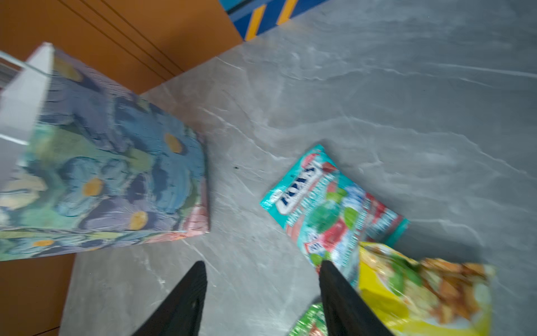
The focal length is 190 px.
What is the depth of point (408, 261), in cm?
19.9
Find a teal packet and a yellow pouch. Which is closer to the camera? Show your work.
Teal packet: at (331, 216), depth ~ 25.2 cm
Yellow pouch: at (429, 296), depth ~ 17.9 cm
Compare the depths: 17.9 < 25.2
Answer: yellow pouch
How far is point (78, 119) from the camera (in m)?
0.192
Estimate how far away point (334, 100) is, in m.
0.325
